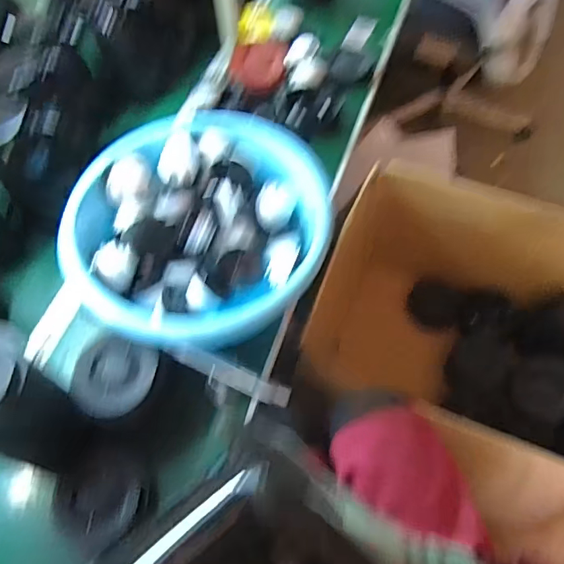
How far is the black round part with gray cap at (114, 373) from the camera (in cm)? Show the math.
Opposite edges: (126, 339), (97, 419)
Actual size ≈ 10.7 cm
Apparent size = sqrt((126 - 97)^2 + (419 - 339)^2) = 85 px
Focal length ≈ 480 px
Depth = focal length * actual size / apparent size = 480 * 10.7 / 85 = 60.4 cm
